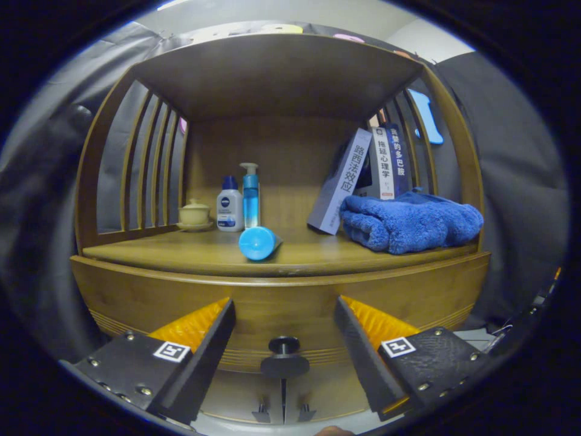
### For a two-finger grasp, how wide is the blue cap at 257,238?
[A] 3 centimetres
[B] 2 centimetres
[C] 7 centimetres
[D] 15 centimetres
A

